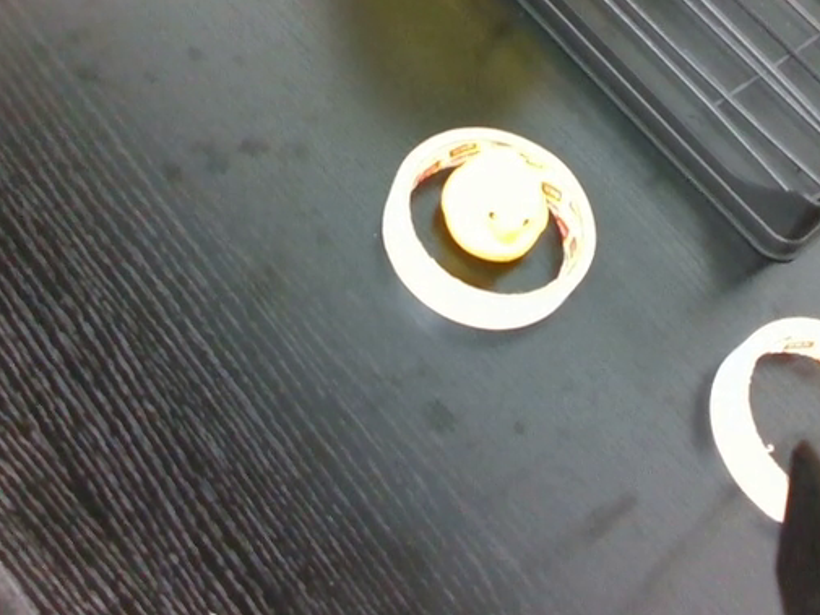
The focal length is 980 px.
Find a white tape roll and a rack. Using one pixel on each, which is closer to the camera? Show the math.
White tape roll: at (483, 309), depth ~ 42.0 cm
Rack: at (786, 23), depth ~ 57.8 cm
Depths: 42.0 < 57.8
Closer: white tape roll
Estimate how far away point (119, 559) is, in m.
0.34
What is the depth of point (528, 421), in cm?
41.3
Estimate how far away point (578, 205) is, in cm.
45.2
